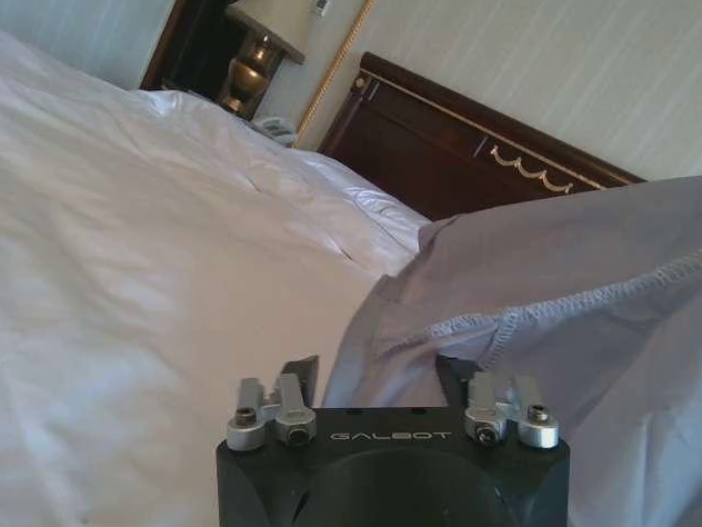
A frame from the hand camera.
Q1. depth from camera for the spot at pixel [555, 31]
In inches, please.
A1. 68.6 in

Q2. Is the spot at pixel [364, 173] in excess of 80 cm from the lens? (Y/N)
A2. Y

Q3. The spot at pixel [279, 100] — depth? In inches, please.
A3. 97.4 in

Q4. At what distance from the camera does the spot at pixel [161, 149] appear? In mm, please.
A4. 846 mm

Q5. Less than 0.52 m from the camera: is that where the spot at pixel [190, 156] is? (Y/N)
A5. N

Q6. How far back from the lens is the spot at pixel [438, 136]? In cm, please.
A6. 191.2 cm

